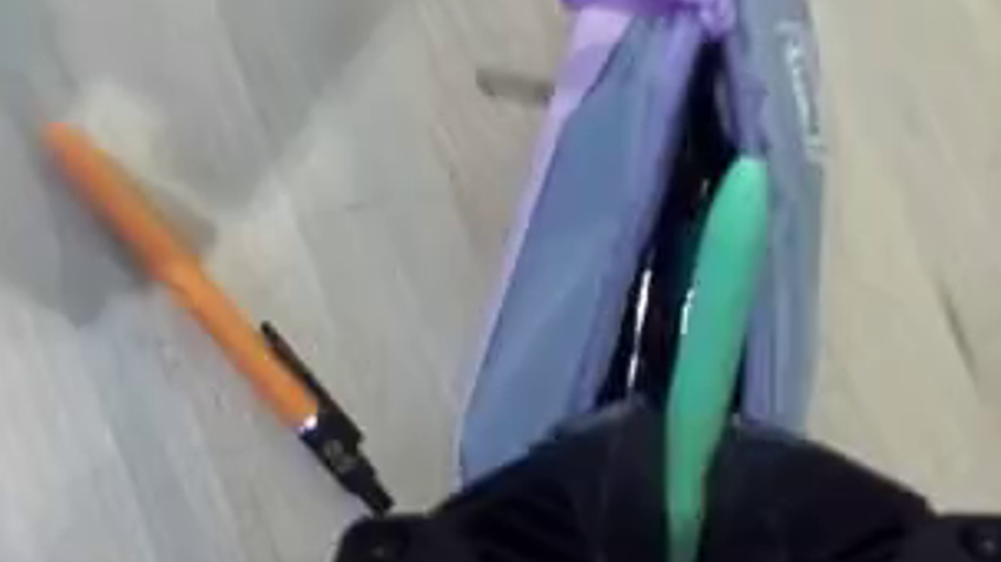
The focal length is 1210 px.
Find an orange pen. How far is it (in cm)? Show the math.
Position in the image: (259, 355)
Endpoints: (55, 127), (389, 498)
Size in pixels = sqrt((389 - 55)^2 + (498 - 127)^2) = 499 px
Real size ≈ 14.3 cm
Distance from the camera = focal length * real size / size in pixels = 1210 * 14.3 / 499 = 34.7 cm
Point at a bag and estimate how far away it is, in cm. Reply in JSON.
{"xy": [685, 94], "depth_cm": 28.4}
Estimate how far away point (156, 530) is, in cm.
34.3
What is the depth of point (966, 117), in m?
0.400
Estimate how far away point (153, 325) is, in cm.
34.9
